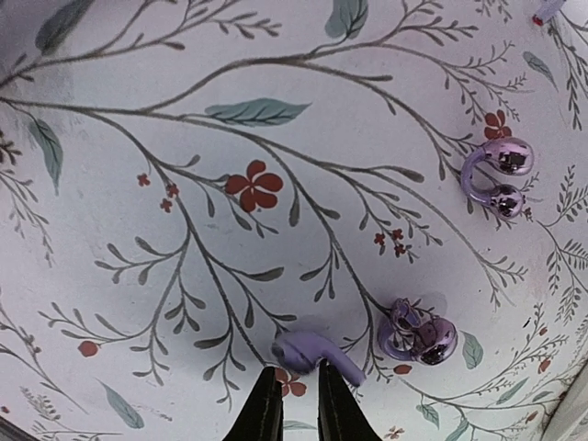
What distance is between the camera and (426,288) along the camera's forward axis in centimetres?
10.4

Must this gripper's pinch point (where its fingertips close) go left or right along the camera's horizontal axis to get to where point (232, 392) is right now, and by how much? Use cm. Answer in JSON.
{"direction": "left", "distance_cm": 2.5}

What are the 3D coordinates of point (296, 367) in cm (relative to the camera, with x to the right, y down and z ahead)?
(0.0, 5.4, 10.5)

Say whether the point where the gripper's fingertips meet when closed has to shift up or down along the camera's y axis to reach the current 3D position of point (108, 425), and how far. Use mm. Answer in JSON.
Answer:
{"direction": "down", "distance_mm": 45}

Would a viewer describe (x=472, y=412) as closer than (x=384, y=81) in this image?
No

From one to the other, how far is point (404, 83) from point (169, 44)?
0.237ft

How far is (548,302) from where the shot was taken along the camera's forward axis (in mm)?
117

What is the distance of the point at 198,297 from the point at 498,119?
12.1 centimetres

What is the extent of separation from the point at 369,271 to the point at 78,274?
3.95 inches

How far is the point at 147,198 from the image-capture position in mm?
87

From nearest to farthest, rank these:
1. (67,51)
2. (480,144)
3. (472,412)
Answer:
(67,51) → (480,144) → (472,412)

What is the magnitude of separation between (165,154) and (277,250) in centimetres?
4.4

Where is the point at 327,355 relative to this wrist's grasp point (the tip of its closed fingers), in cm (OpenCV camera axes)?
(1.0, -0.5, 0.8)

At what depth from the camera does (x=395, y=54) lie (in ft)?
0.28

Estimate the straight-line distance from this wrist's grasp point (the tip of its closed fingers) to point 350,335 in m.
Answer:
0.02

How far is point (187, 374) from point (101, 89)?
0.337ft

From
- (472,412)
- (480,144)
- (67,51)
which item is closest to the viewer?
(67,51)

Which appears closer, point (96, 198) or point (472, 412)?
point (96, 198)

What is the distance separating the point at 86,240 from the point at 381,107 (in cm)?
10.3

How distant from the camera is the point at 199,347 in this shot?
10.0 cm

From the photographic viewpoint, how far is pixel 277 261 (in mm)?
96

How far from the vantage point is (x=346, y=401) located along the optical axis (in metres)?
0.07

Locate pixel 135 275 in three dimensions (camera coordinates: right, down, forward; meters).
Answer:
(-0.052, 0.019, 0.092)

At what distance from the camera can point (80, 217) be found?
0.09 meters

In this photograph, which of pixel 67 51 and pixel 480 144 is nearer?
pixel 67 51

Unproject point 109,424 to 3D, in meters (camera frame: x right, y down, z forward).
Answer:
(-0.087, 0.096, 0.106)

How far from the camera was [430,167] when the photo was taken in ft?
0.31
